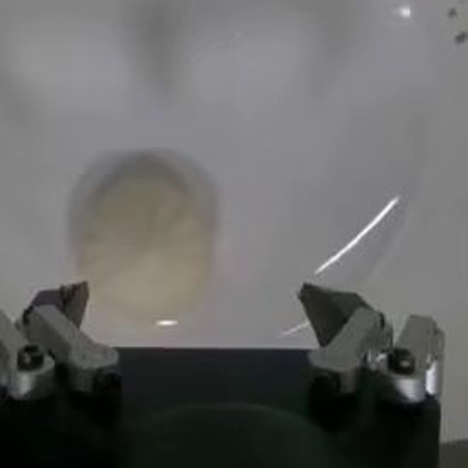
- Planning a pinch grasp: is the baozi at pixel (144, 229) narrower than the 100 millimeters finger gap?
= yes
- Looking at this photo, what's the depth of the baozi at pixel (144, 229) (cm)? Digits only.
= 33.7
